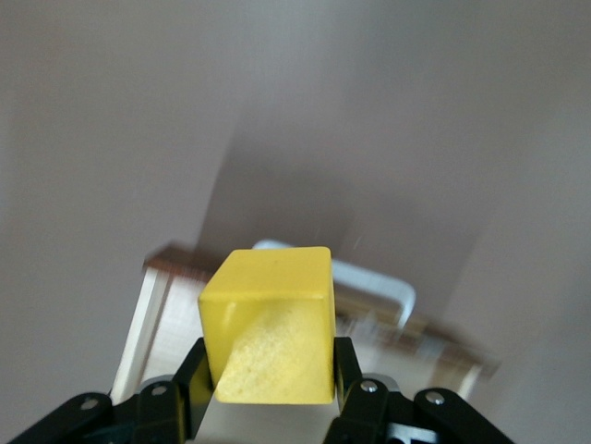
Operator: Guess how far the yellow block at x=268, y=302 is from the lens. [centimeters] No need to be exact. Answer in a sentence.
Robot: The yellow block at x=268, y=302 has a depth from the camera of 13cm.
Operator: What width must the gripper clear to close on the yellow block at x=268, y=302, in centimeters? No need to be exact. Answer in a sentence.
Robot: A grasp on the yellow block at x=268, y=302 requires a jaw opening of about 5cm.
